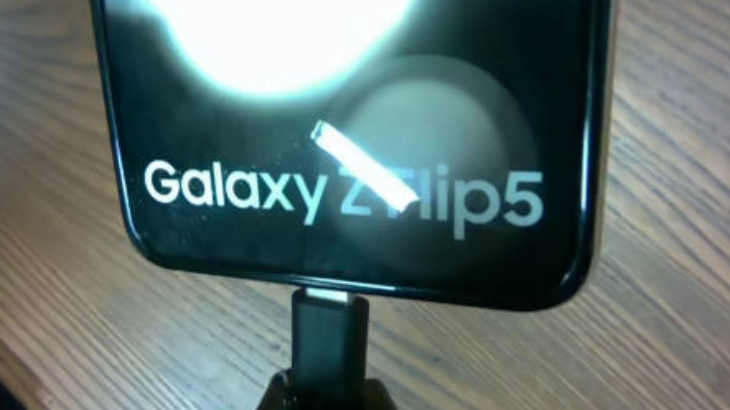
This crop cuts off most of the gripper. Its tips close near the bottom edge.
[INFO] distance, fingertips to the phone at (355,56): 6 centimetres.
